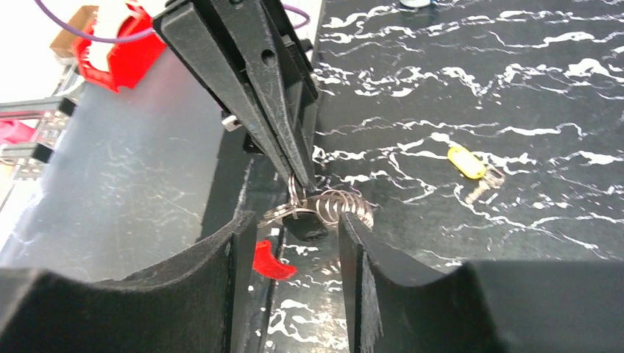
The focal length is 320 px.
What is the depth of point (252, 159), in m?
0.467
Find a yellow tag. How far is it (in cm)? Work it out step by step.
Location: (462, 158)
Endpoints: (451, 148), (482, 177)
Size in the image = sqrt((482 - 451)**2 + (177 - 148)**2) = 42 px
Real size ~ 5.0 cm
Depth = focal length * real size / size in the image = 320 * 5.0 / 42 = 38.1 cm
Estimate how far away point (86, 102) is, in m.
0.652
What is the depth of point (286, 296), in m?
0.371
